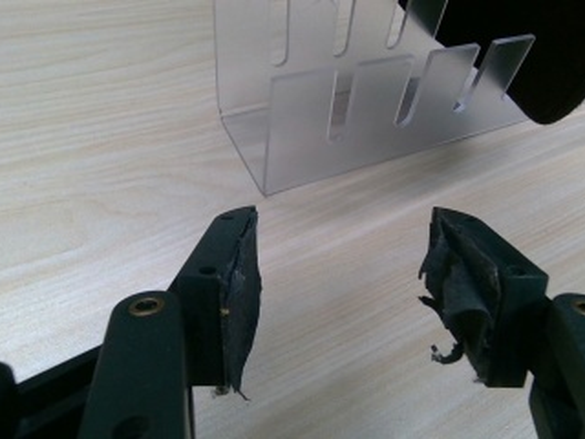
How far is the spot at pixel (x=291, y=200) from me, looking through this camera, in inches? It's 7.9 inches away.
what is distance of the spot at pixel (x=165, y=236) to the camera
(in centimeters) Depth: 18.0 centimeters.
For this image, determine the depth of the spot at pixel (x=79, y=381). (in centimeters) The camera is 6.8 centimeters from the spot at pixel (x=79, y=381).
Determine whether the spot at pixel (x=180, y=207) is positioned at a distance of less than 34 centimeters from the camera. yep
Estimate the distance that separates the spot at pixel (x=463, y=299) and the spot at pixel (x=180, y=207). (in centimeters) Estimated: 14.3 centimeters.
